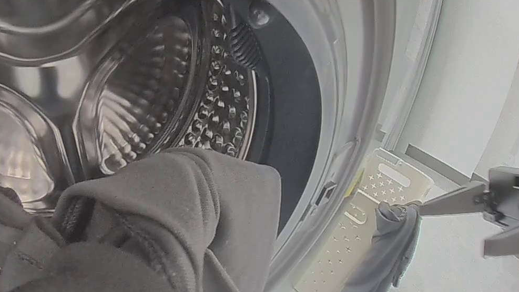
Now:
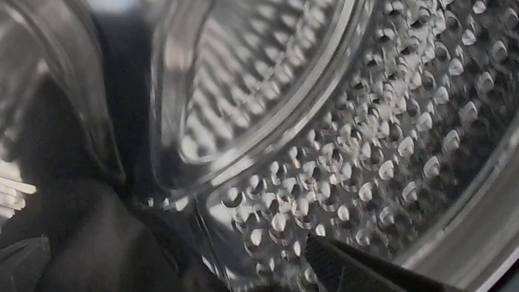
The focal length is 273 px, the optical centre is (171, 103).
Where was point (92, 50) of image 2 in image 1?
[46, 124]
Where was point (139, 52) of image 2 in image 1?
[68, 122]
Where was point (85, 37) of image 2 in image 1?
[42, 119]
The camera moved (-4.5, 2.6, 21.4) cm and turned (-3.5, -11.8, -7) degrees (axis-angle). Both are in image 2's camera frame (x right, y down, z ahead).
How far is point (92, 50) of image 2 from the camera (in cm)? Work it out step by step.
Same point in image 1: (46, 124)
Lens distortion: too large to triangulate
Depth by eye: about 18.1 cm
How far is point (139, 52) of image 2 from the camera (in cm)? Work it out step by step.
Same point in image 1: (68, 122)
Lens distortion: small
Corrected for the turn = (68, 122) rotated by (3.5, 11.8, 7) degrees = (128, 96)
Disparity in y = 96 - 52 = 44 px
Pixels from centre = 96 - 103 = -7 px
Depth = (focal length * move down - pixels from centre * move ahead) / disparity = (273 * 2.6 - (-7) * 21.4) / 44 = (709.8 - (-149.8)) / 44 = 859.6 / 44 = 19.5 cm
